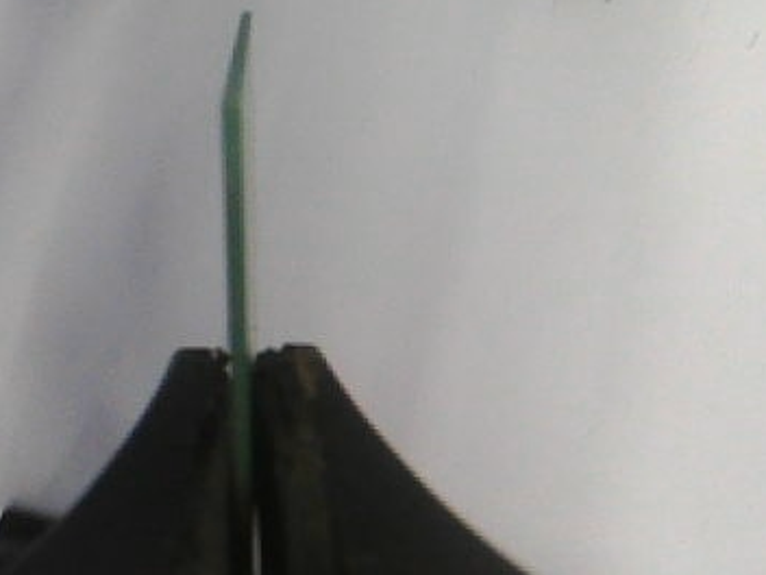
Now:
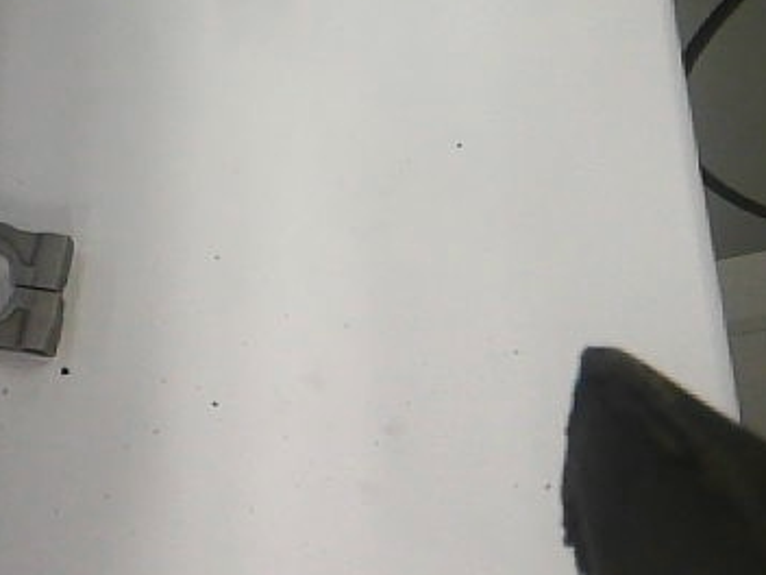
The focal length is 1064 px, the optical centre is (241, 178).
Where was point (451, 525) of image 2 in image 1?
out of view
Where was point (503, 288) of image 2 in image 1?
out of view
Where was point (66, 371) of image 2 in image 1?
out of view
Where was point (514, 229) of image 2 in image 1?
out of view
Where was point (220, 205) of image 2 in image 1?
out of view
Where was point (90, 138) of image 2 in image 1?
out of view
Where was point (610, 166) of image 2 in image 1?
out of view
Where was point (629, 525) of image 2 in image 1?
on the gripper
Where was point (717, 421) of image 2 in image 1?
on the gripper
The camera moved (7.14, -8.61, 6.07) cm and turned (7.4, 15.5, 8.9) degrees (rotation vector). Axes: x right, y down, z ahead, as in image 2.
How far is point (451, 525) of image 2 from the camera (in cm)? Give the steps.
Same point in image 1: out of view, so can't triangulate
Estimated depth ≈ 32.1 cm
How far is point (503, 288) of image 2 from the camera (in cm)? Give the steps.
Same point in image 1: out of view, so can't triangulate
Estimated depth ≈ 34.8 cm
